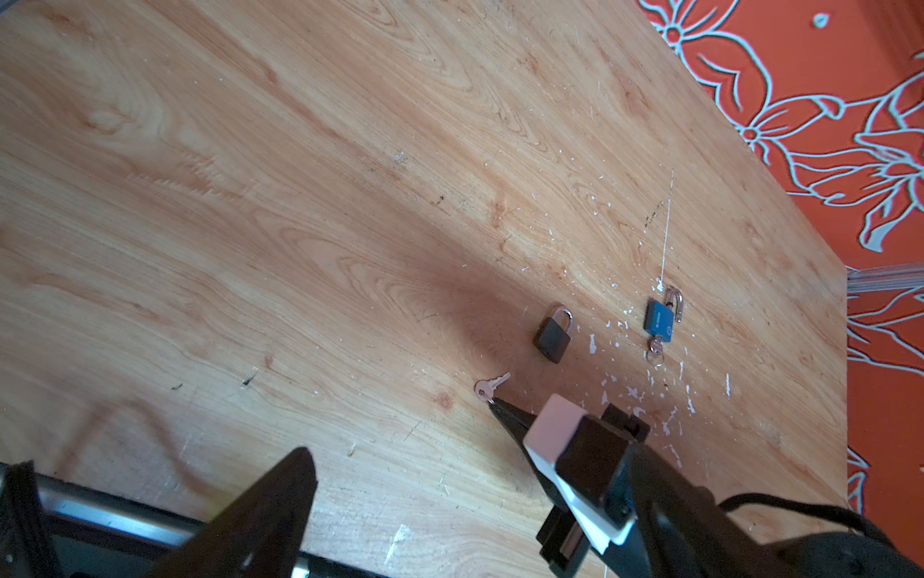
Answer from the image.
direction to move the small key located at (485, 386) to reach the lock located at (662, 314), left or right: right
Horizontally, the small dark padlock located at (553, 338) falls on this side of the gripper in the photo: right
